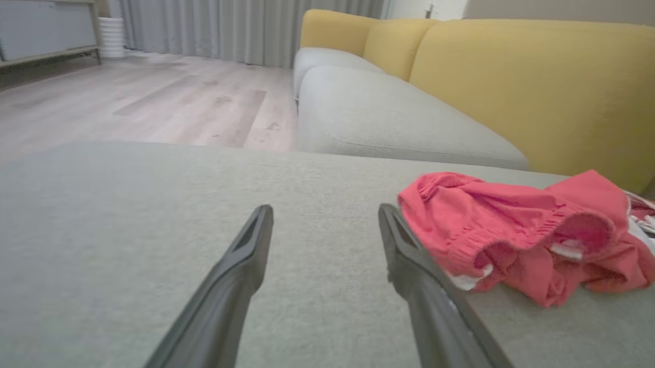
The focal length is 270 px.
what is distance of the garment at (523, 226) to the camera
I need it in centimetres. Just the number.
21
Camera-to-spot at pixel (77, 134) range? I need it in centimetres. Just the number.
115
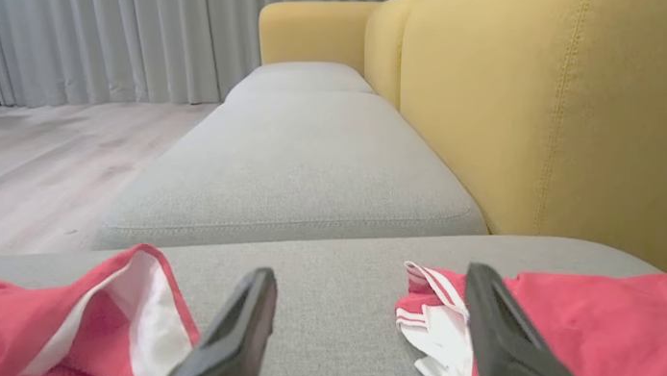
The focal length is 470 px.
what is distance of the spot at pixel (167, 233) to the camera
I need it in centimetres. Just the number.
63
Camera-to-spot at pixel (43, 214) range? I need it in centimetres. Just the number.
161
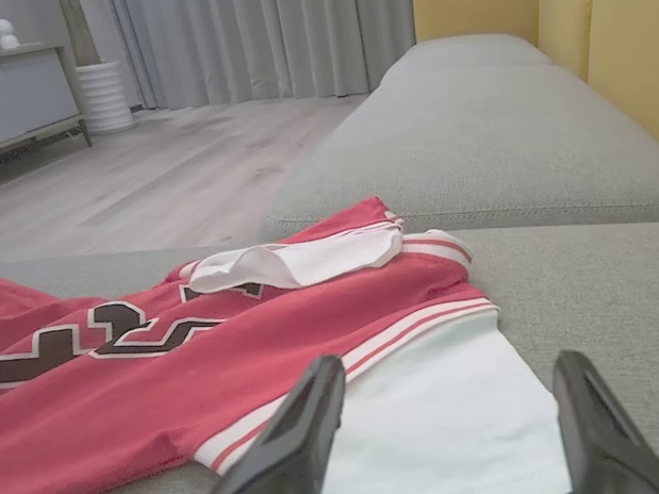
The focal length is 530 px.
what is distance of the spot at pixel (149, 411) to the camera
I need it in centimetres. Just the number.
25
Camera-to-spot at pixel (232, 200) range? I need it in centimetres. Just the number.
193
